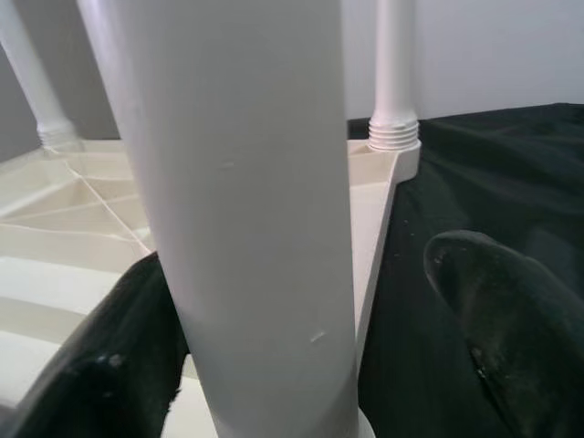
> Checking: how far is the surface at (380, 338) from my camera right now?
18.0 centimetres
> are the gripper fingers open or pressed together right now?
They're open, with a gap between them.
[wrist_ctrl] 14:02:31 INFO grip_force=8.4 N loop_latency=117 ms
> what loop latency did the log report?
117 ms
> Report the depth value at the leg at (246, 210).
5.6 centimetres
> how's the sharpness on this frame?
A bit soft and grainy.
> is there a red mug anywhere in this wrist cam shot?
No, there's no red mug in view.
